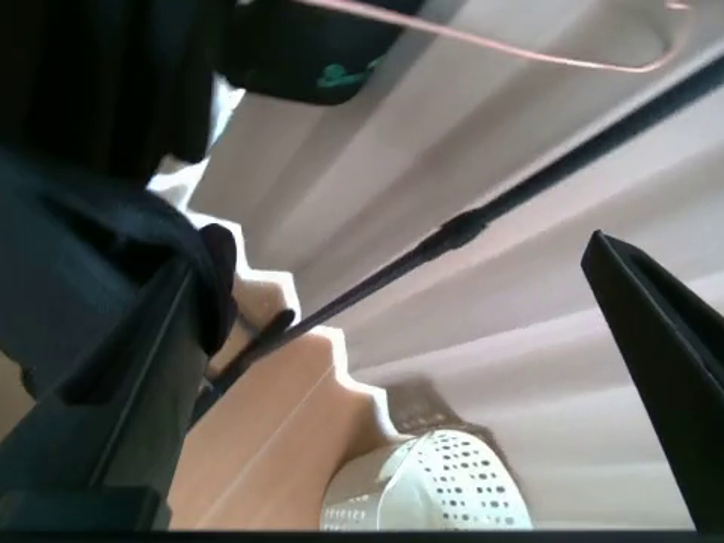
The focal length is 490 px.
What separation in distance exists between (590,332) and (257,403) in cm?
74.7

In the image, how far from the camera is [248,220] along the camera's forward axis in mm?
1254

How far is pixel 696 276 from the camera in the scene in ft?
2.254

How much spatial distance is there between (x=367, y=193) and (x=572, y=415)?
0.630 metres

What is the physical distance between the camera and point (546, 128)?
2.134ft

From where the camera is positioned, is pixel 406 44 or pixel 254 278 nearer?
pixel 406 44

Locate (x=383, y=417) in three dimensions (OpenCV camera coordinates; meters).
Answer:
(0.060, 0.395, 1.334)

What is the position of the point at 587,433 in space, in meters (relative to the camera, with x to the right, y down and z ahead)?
(0.475, 0.342, 1.019)

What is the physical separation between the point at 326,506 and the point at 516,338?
0.582 metres

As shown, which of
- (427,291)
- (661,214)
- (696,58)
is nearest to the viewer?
(696,58)

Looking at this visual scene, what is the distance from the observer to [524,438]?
3.811 ft

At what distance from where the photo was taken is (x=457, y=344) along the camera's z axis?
1119 millimetres

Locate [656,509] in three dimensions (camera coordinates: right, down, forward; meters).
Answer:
(0.620, 0.499, 1.007)

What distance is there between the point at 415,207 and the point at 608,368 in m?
0.461

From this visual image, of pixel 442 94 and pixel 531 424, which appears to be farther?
pixel 531 424

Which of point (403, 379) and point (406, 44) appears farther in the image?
point (403, 379)

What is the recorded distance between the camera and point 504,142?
0.702 meters

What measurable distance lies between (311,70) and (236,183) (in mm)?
518

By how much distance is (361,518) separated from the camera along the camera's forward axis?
968 millimetres

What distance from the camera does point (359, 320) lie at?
127.3 centimetres

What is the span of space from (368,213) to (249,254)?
0.479 m

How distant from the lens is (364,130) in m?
0.839

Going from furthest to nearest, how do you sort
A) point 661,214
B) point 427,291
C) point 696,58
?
point 427,291
point 661,214
point 696,58
